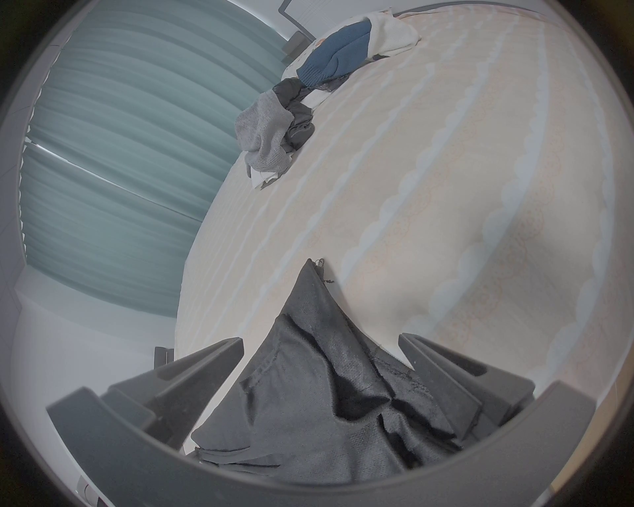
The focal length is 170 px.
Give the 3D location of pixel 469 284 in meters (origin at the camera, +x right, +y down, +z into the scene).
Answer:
(0.091, 0.018, 0.080)

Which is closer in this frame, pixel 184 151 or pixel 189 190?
pixel 184 151

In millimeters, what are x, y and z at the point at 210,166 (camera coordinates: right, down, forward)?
(-865, -722, 1169)

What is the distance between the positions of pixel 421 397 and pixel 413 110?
0.262 meters

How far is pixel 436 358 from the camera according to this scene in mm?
58

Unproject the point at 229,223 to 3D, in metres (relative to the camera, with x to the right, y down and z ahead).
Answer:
(-0.258, -0.091, 0.472)

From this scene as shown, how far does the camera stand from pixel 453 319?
8.1cm

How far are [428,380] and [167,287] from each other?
2416mm

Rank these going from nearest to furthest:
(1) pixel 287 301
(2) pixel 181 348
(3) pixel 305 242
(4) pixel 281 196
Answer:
(1) pixel 287 301
(3) pixel 305 242
(4) pixel 281 196
(2) pixel 181 348

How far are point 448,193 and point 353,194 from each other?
90mm

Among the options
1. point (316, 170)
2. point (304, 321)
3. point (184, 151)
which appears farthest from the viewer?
point (184, 151)

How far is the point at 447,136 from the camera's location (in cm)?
10.9

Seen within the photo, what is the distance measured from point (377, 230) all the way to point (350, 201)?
4.7 centimetres

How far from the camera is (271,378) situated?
0.152 metres

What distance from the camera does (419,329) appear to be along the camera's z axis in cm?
9.3

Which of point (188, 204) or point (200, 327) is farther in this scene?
point (188, 204)

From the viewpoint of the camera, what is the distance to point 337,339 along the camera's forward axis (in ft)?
0.389

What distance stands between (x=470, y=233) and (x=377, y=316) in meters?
0.085

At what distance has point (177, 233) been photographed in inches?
53.05

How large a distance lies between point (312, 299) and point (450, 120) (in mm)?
213

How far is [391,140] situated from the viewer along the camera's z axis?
15.2cm

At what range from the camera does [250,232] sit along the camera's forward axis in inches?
12.61

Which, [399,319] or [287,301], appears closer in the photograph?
[399,319]
